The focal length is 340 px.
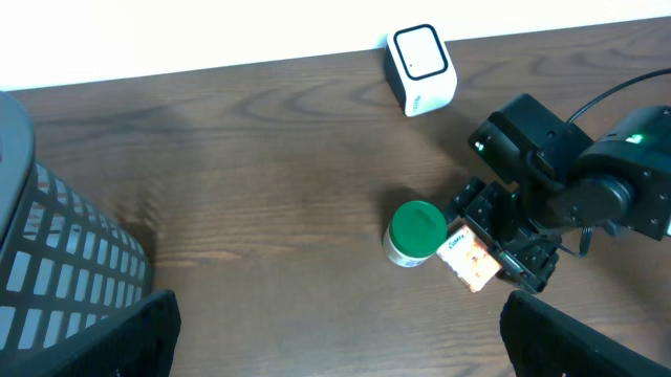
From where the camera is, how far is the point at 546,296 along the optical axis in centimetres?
45.6

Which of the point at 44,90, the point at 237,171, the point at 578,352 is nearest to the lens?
the point at 578,352

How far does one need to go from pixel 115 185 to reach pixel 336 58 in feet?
1.392

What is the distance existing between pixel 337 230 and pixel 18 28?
559 millimetres

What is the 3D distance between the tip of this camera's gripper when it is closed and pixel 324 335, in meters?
0.374

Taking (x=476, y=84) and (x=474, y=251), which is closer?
(x=474, y=251)

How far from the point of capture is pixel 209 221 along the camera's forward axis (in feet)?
1.630

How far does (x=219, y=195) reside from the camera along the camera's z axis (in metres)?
0.513

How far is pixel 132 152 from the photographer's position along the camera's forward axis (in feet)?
1.782

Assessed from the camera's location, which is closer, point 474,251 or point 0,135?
point 0,135

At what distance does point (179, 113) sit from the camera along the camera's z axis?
0.573 m

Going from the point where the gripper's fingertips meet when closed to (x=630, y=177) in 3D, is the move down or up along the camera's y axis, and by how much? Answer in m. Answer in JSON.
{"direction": "up", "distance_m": 0.041}

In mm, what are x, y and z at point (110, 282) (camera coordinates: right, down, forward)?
(-230, 95, 341)

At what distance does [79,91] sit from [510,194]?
27.75 inches

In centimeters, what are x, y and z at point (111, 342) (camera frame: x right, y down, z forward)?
(-4.7, 3.2, 7.0)

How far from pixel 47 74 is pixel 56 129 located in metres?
0.103

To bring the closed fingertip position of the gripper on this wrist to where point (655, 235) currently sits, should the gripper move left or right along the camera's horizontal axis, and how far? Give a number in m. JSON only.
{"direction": "right", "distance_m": 0.210}

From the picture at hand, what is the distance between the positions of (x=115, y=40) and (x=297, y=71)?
292 millimetres

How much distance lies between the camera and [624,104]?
1.919 ft

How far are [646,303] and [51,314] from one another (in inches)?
26.16

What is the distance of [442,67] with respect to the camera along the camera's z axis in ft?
1.735

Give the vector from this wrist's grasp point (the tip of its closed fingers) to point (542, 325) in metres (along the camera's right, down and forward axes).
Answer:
(0.049, -0.002, -0.016)

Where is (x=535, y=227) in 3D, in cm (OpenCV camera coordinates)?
(19.4, 3.8, 33.3)

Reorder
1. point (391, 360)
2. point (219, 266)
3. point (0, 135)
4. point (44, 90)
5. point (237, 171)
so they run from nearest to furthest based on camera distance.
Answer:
point (0, 135) < point (391, 360) < point (219, 266) < point (237, 171) < point (44, 90)

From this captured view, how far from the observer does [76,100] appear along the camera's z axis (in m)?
0.584

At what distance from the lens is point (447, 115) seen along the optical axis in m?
0.573
